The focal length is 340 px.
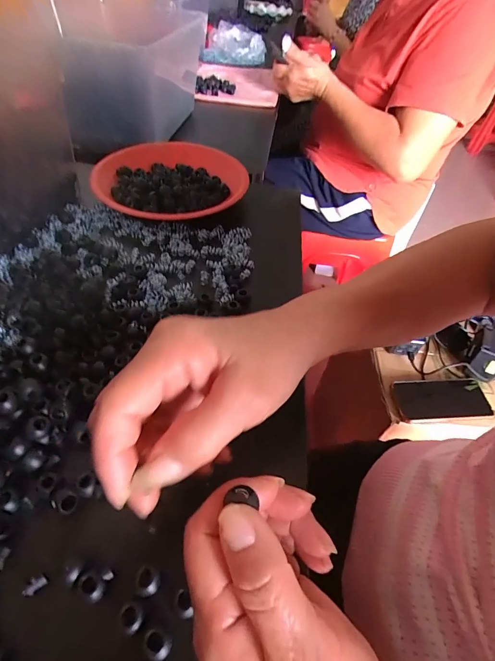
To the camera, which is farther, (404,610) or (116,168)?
(116,168)

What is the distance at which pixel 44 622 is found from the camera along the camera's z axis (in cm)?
17.5

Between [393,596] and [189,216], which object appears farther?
[189,216]

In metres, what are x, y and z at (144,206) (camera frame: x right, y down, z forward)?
(-0.119, -0.144, 0.396)

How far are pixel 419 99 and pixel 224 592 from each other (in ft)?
2.586

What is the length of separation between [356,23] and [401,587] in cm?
168.7

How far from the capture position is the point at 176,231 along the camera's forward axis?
1.314ft

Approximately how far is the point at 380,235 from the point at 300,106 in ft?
1.192

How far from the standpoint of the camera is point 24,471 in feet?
0.717

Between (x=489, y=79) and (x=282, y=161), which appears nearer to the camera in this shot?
(x=489, y=79)

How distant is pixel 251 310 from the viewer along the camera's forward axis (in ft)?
1.061

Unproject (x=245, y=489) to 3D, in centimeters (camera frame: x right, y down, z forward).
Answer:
(-0.1, 7.2, 15.4)

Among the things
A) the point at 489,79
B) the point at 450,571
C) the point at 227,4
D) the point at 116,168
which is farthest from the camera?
the point at 227,4

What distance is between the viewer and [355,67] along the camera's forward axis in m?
0.734

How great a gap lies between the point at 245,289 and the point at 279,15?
1.860 meters

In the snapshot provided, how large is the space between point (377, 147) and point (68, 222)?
58.0 centimetres

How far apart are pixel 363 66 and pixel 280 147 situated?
224 mm

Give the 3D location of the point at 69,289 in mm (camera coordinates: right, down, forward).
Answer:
(-161, -37, 310)

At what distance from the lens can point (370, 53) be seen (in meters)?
0.704

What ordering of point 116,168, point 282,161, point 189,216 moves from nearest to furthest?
1. point 189,216
2. point 116,168
3. point 282,161

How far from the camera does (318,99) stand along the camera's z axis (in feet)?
2.421

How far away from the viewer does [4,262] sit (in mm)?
335

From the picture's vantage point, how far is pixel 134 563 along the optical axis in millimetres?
193
